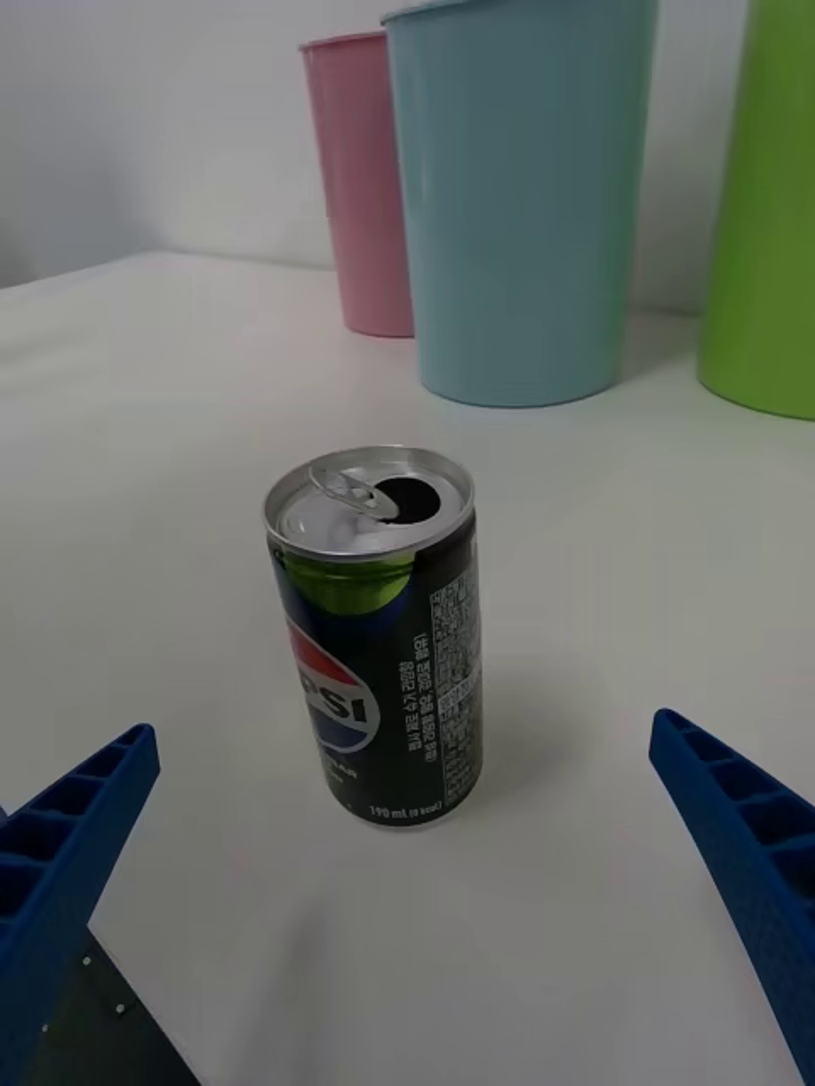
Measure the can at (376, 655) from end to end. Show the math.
Physical size ~ 11.0 cm
Edge pixels: (367, 446), (384, 824)
Size in pixels = sqrt((384 - 367)**2 + (824 - 446)**2) = 378 px
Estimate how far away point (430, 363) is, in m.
0.469
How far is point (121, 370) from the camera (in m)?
0.587
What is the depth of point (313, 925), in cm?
17.8
